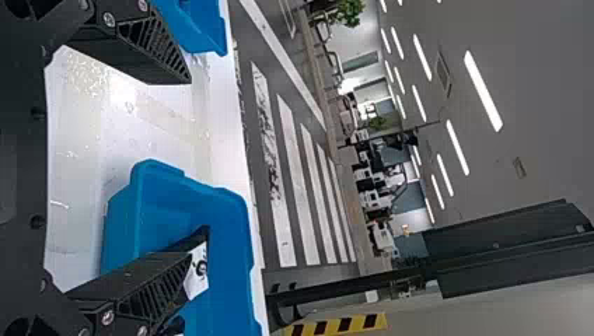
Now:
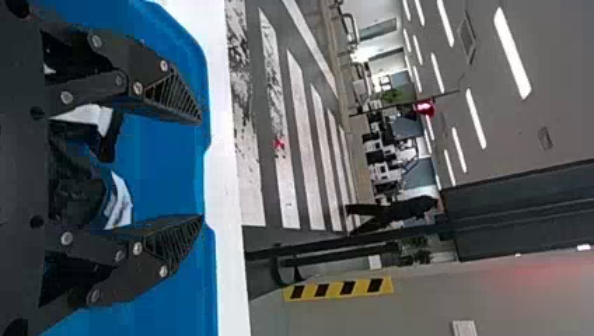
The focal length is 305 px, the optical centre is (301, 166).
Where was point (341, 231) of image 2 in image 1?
[336, 264]
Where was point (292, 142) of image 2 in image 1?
[285, 182]
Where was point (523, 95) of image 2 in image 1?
[496, 128]
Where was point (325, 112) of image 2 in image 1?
[315, 146]
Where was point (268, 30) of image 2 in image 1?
[259, 79]
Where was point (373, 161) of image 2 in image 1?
[363, 189]
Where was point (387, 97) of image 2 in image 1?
[373, 125]
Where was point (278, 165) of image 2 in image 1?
[273, 207]
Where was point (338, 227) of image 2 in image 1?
[333, 260]
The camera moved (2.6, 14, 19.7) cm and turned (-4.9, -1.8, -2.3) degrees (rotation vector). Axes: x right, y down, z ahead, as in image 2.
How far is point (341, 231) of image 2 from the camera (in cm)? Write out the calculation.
In image 1: (336, 264)
Lens distortion: small
Corrected for the turn = (336, 264) rotated by (4.9, 1.8, 2.3) degrees = (341, 238)
Shift in y = 238 - 231 = 7 px, too small to triangulate
Depth by eye ~ 451.1 cm
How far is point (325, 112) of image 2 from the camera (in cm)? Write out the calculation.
In image 1: (315, 146)
Lens distortion: small
Corrected for the turn = (315, 146) rotated by (4.9, 1.8, 2.3) degrees = (326, 120)
Shift in y = 120 - 112 = 8 px, too small to triangulate
Depth by eye ~ 530.1 cm
